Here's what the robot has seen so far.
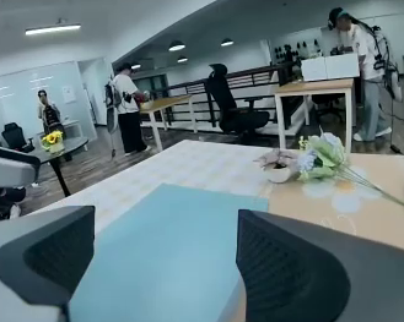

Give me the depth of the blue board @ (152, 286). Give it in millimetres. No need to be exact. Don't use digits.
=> Two hundred eight millimetres
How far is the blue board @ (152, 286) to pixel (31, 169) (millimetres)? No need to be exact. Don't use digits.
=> One hundred ninety-eight millimetres
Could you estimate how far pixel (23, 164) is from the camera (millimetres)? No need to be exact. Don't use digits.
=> One hundred fifty millimetres
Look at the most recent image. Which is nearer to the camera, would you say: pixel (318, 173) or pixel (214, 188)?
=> Pixel (318, 173)
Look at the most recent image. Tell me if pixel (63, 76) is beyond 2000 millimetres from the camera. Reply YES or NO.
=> YES
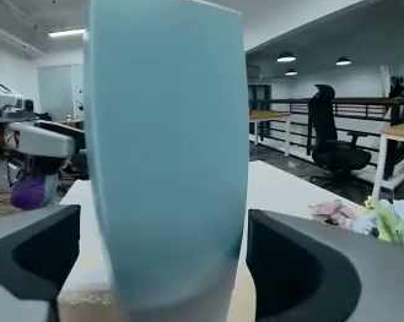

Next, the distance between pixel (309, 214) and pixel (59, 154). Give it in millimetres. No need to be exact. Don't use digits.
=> Five hundred forty-two millimetres
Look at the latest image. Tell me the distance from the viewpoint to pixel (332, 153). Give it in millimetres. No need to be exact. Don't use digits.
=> One thousand seven hundred sixty-two millimetres
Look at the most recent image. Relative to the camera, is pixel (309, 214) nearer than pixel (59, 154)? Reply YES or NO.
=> NO
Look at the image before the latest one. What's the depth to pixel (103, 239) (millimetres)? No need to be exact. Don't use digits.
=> Two hundred eighty-five millimetres
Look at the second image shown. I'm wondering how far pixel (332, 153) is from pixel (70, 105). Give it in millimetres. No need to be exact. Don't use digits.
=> Five thousand seven hundred ninety-one millimetres
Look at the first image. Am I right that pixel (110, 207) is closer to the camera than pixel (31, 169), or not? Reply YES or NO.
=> NO
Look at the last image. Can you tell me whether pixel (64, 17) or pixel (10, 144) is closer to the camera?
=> Pixel (10, 144)
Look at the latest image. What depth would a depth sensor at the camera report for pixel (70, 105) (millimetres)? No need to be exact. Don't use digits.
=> Four thousand two hundred seventy-five millimetres
